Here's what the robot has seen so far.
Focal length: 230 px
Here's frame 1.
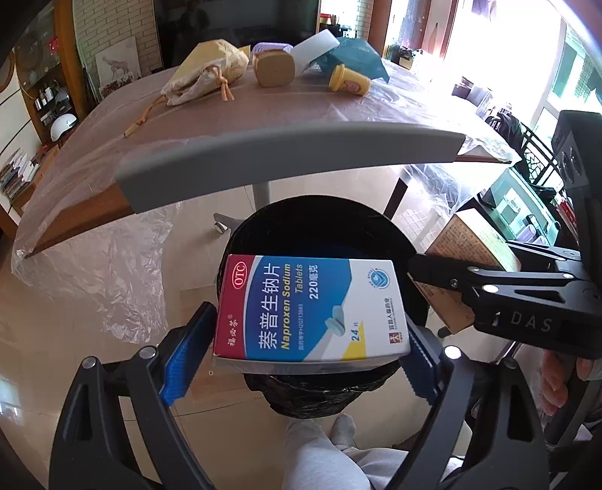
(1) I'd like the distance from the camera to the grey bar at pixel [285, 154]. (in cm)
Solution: About 13.9 cm
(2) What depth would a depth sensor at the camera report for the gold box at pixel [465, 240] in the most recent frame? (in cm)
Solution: About 10.3 cm
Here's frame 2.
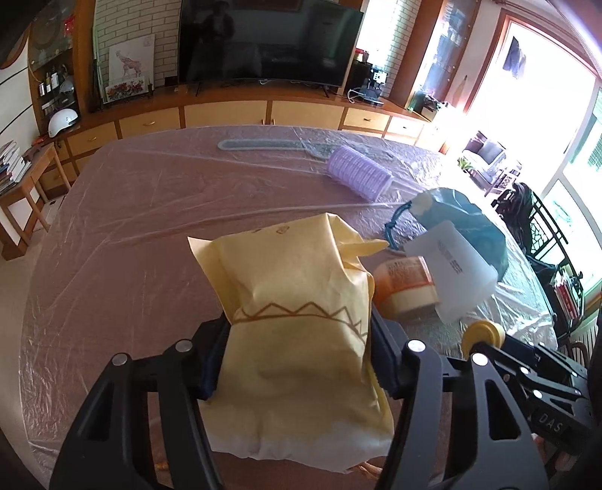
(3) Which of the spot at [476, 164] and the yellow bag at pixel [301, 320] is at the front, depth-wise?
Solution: The yellow bag at pixel [301, 320]
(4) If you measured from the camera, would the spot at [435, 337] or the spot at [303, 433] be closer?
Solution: The spot at [303, 433]
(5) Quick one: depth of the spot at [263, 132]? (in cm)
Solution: About 30.1 cm
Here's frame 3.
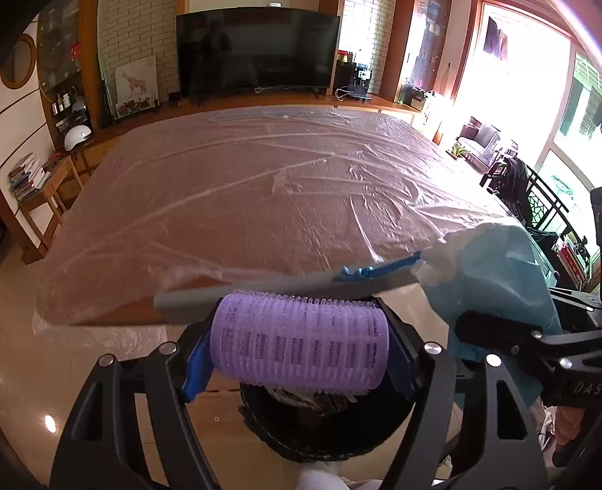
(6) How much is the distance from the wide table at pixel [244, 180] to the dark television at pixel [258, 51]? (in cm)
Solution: About 171.8 cm
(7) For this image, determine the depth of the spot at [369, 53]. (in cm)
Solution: About 166.0 cm
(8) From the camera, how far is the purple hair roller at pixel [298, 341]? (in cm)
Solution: About 8.0 cm
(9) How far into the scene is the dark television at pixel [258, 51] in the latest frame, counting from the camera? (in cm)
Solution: About 124.5 cm
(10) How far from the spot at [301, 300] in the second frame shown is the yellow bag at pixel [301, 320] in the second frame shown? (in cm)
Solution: About 0.7 cm
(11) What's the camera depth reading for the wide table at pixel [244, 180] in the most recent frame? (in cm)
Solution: About 24.8 cm
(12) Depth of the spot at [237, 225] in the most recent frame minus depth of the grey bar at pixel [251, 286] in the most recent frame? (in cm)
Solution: About 5.6 cm
